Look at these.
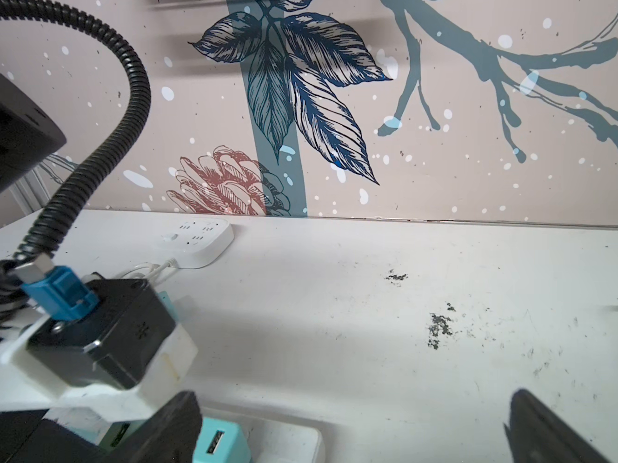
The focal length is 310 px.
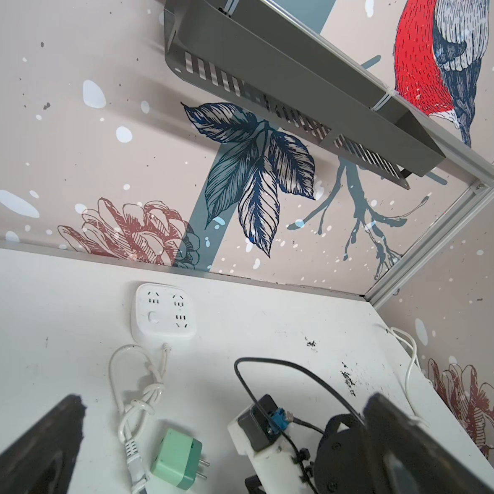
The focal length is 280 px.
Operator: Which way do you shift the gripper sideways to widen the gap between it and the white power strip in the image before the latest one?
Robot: Right
